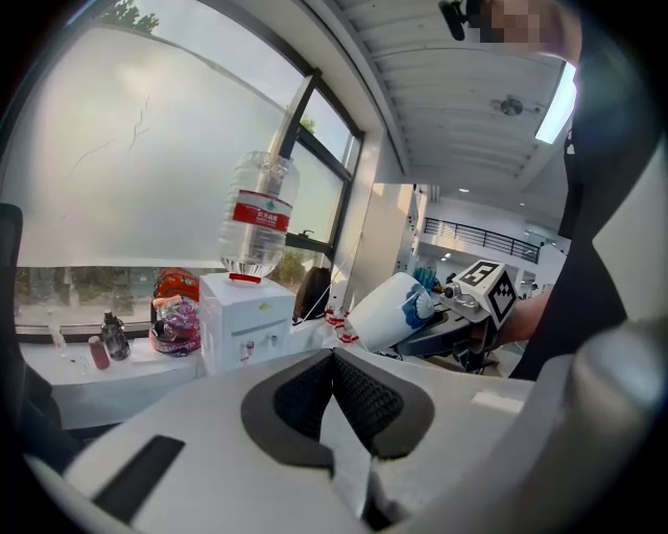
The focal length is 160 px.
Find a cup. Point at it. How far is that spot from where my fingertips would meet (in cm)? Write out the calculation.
Where the fingertips would meet: pixel (343, 338), depth ≈ 11.0 cm
Cup: pixel (398, 309), depth ≈ 16.9 cm
Ahead = object depth − fingertip depth = 16.9 − 11.0 = 5.9 cm
Right of the fingertips ≈ 6.7 cm
Down from the fingertips ≈ -0.5 cm
Distance = √(ahead² + right² + down²) = √(5.9² + 6.7² + (-0.5)²) = 8.9 cm
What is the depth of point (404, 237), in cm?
146.9
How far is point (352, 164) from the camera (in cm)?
169.4
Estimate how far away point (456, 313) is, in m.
0.188
